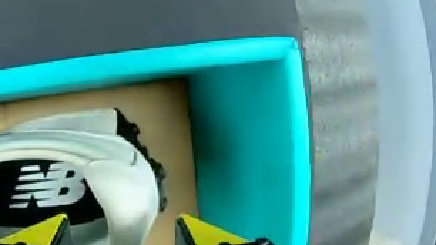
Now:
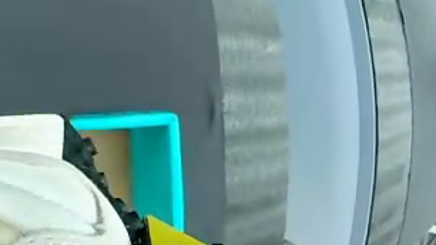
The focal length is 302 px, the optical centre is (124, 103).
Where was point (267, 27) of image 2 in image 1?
out of view
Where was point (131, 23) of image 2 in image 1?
out of view
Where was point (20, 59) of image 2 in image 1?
[22, 4]
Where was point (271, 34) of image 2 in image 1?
out of view
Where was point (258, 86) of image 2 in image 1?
[340, 28]
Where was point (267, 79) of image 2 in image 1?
[348, 19]
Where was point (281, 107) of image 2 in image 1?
[367, 56]
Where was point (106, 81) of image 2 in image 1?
[147, 24]
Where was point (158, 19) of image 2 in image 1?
out of view
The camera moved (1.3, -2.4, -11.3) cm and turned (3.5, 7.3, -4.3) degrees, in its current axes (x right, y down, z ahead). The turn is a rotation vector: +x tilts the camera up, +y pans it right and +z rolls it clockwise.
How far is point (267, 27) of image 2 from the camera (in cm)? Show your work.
Same point in image 1: out of view, so can't triangulate
Depth by eye ≈ 41.9 cm
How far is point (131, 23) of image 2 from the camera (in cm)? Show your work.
Same point in image 1: out of view, so can't triangulate
Depth by eye ≈ 36.9 cm
